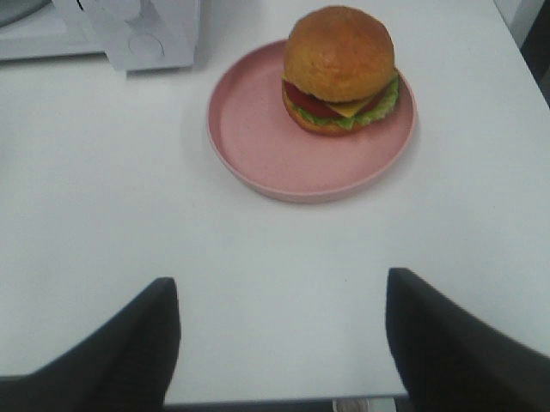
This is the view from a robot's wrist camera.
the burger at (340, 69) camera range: 37.8 cm
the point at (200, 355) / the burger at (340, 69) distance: 26.6 cm
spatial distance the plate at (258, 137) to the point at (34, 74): 29.2 cm
